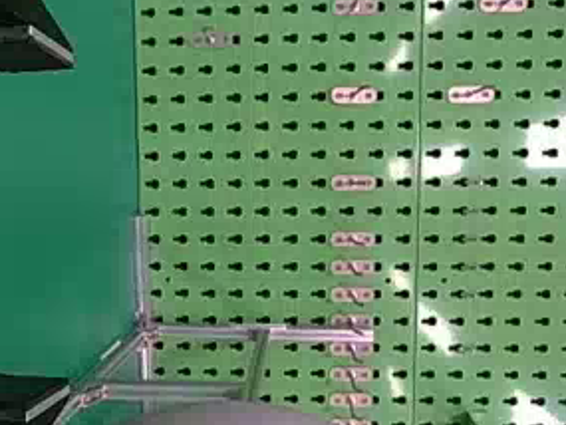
Input: Tell me how far it is between the pegboard at (x=292, y=48) and point (x=12, y=116). I need it in centimeters. Digits only.
Output: 46.2
Input: Give me the depth of the pegboard at (x=292, y=48). I need it in centimeters. Digits only.
Output: 73.9
Input: Range to the metal stand at (x=197, y=332), in centimeters? Digits only.
Output: 75.7
Input: Quick one: depth of point (x=439, y=155), in centimeters? Digits only.
Output: 74.8
Input: I'm trying to figure out if point (x=12, y=116) or point (x=271, y=281) is closer to the camera. Which?
Output: point (x=12, y=116)
Input: Find the depth of point (x=380, y=100). I need it in centimeters. Digits only.
Output: 75.2
Input: Tell me the distance from the viewpoint to point (x=155, y=199). I need it in centimeters. Digits only.
Output: 76.2
Input: More than 170 centimetres between the camera and point (x=304, y=104)? (Y/N)
Output: N
